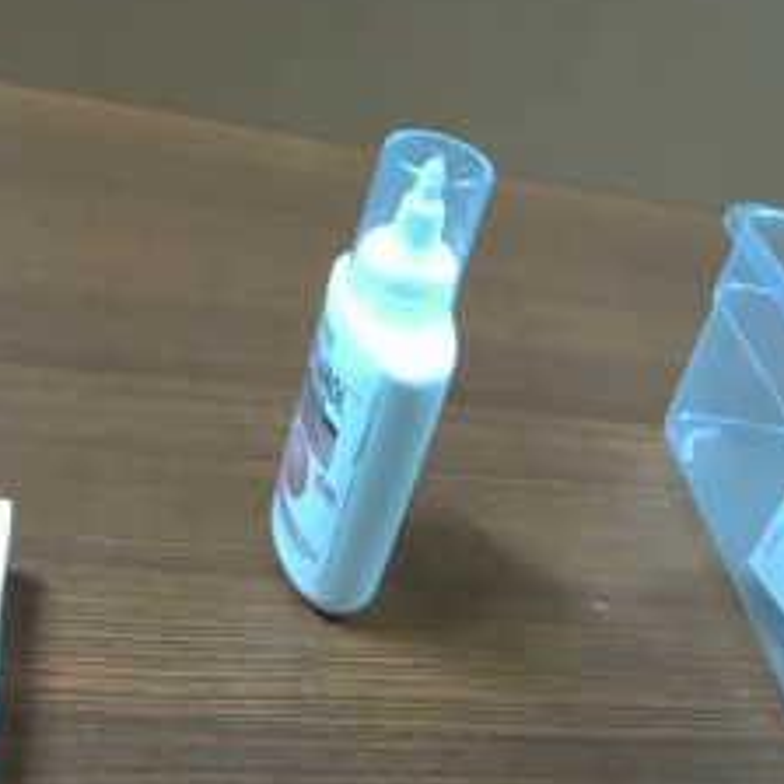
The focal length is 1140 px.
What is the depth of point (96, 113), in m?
0.57
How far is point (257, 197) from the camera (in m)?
0.55
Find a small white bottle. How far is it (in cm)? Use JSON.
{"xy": [386, 351], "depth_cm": 28.8}
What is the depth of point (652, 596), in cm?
37.8
